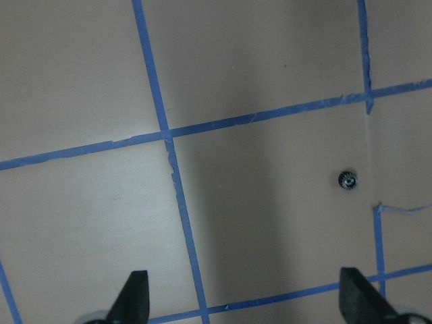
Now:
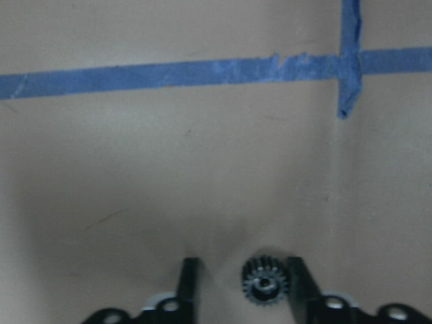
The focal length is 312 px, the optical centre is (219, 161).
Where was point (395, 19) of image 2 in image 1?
[386, 103]
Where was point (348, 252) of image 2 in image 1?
[374, 198]
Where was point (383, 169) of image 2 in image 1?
[386, 161]
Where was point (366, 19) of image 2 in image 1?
[375, 104]
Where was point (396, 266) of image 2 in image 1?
[395, 203]
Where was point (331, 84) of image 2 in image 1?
[363, 129]
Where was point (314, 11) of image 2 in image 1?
[355, 103]
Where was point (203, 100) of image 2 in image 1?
[313, 139]
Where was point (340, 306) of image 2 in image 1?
on the gripper
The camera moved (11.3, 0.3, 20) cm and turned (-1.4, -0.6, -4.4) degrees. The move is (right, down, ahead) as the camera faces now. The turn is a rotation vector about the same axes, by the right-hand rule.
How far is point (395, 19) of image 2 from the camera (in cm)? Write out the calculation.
Match in image 1: (386, 103)
Lens distortion: small
Without the rotation = (386, 103) rotated by (1.4, 0.6, 4.4) degrees = (395, 108)
Disparity in y = 108 - 19 = 89 px
Pixels from centre = 108 - 161 = -53 px
Depth = (focal length * move down - pixels from centre * move ahead) / disparity = (312 * 0.3 - (-53) * 20) / 89 = (93.6 - (-1060)) / 89 = 1153.6 / 89 = 13.0 cm
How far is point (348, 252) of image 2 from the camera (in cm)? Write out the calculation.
Match in image 1: (374, 198)
Lens distortion: small
Without the rotation = (374, 198) rotated by (1.4, 0.6, 4.4) degrees = (375, 202)
Disparity in y = 202 - 252 = -50 px
Pixels from centre = 202 - 161 = 41 px
Depth = (focal length * move down - pixels from centre * move ahead) / disparity = (312 * 0.3 - 41 * 20) / (-50) = (93.6 - 820) / (-50) = -726.4 / (-50) = 14.5 cm
